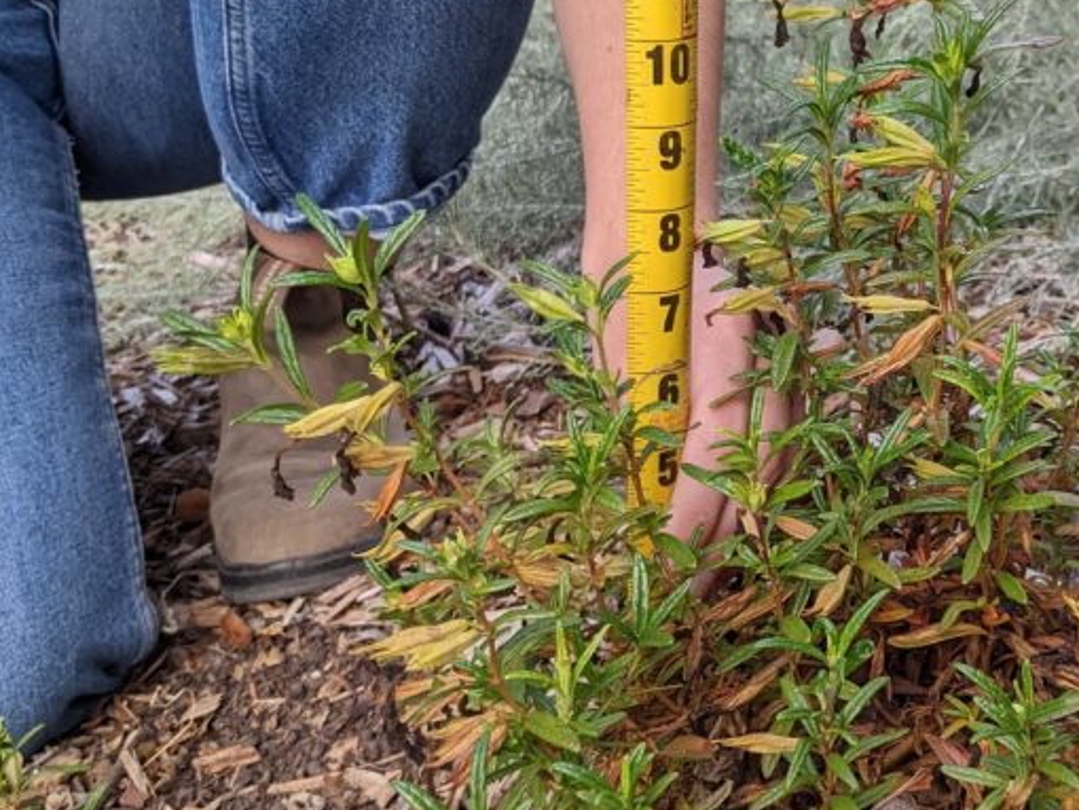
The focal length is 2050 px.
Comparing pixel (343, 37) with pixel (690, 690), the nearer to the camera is pixel (690, 690).
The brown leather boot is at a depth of 33.8 in.
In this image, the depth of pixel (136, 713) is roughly 31.9 in.
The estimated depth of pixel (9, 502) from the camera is 32.5 in.
